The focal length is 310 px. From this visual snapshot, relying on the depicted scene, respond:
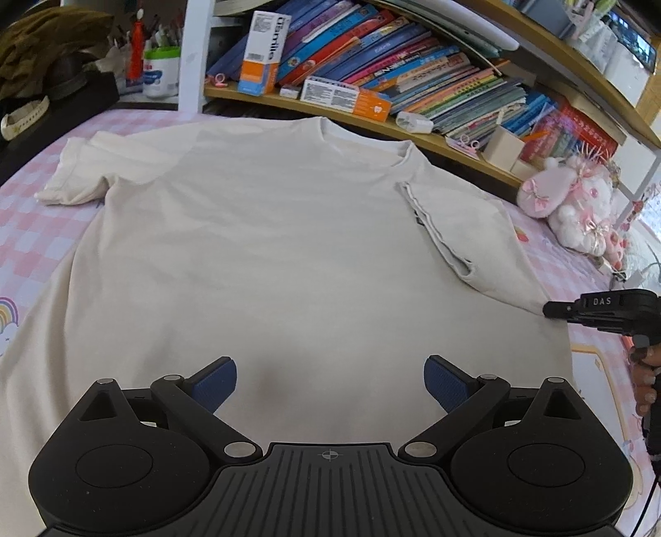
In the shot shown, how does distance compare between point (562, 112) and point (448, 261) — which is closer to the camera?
point (448, 261)

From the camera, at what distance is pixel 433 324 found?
24.0 centimetres

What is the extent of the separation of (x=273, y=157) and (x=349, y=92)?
0.19m

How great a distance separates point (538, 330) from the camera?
10.56 inches

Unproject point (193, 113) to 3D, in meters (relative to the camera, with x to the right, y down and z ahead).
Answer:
(-0.224, -0.278, 0.413)

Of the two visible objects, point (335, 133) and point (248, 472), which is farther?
point (335, 133)

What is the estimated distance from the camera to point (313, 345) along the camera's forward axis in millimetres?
201

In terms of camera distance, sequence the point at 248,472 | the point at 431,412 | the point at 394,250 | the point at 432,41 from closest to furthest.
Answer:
the point at 248,472
the point at 431,412
the point at 394,250
the point at 432,41

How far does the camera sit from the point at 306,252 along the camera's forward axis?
0.26m

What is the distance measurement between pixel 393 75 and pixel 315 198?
0.31m

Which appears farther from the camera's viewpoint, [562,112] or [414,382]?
[562,112]

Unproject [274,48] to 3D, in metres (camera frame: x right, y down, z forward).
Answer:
(-0.086, -0.354, 0.361)

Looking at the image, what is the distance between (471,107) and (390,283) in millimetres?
427

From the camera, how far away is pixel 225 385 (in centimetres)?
11.7

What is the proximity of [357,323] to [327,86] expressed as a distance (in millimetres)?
386

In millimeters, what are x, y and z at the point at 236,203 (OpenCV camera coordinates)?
(-90, -77, 279)

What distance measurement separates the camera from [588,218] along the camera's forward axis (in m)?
0.40

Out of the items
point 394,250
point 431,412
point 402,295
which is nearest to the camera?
point 431,412

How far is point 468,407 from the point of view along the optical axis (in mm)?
76

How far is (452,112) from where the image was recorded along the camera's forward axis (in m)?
0.47

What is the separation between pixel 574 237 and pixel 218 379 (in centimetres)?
57.0

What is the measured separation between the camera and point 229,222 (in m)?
0.26

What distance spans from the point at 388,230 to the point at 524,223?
1.017 feet
